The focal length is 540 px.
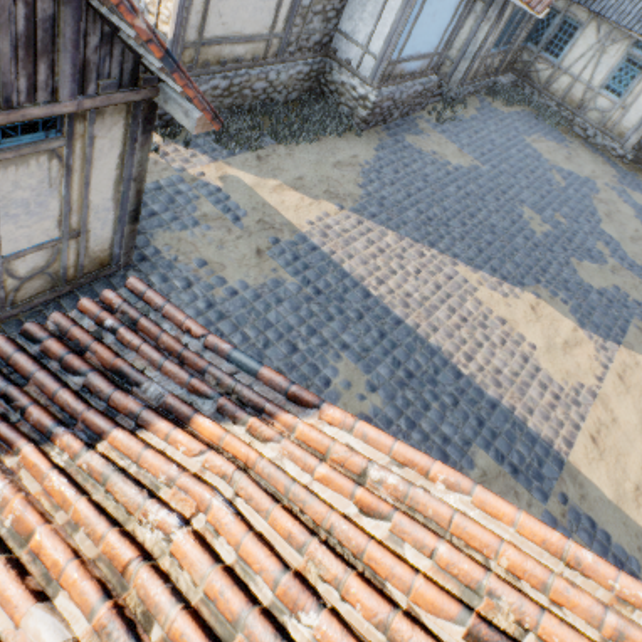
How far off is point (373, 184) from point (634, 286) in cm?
677

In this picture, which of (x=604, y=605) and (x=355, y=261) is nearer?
(x=604, y=605)

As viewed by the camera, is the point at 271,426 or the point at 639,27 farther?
the point at 639,27

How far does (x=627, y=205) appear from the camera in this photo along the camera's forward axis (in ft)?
52.3

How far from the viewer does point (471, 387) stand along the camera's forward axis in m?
8.82

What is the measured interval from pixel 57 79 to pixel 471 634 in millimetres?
5016

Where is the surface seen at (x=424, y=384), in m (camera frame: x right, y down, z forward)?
(1.60, 0.94, 8.50)

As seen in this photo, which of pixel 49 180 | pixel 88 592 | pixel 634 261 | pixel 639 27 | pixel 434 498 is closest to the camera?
pixel 88 592

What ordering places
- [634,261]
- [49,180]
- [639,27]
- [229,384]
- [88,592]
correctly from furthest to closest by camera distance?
[639,27] > [634,261] > [49,180] > [229,384] > [88,592]

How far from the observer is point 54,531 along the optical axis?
7.50 feet

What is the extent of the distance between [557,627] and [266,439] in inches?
56.9

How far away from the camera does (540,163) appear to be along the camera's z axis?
15701 millimetres

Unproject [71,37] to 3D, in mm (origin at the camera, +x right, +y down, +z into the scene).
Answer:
(-2118, -2412, 4340)

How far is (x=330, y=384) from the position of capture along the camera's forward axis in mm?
7852

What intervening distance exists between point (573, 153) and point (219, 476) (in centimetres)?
1810

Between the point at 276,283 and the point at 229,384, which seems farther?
the point at 276,283

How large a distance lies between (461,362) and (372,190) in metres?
4.45

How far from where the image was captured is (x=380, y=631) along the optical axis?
2.13 metres

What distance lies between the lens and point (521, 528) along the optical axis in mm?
2513

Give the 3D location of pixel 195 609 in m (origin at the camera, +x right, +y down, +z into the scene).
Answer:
(-0.48, 1.08, 2.14)

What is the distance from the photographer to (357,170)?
1184 cm

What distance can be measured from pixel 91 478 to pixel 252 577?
889 mm

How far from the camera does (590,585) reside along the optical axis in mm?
2364
